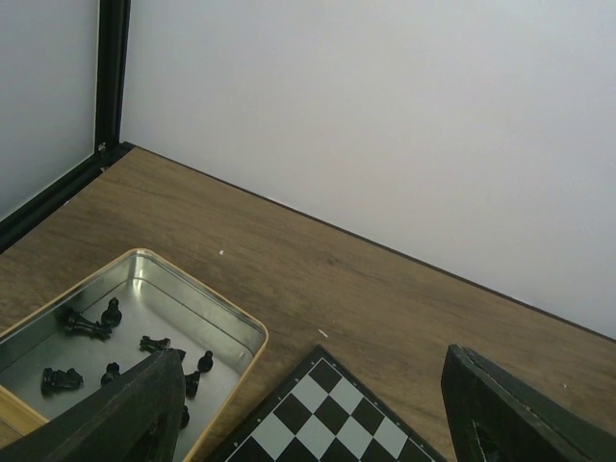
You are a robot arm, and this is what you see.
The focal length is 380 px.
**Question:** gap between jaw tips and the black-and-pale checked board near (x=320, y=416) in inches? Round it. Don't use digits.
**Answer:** thirteen inches

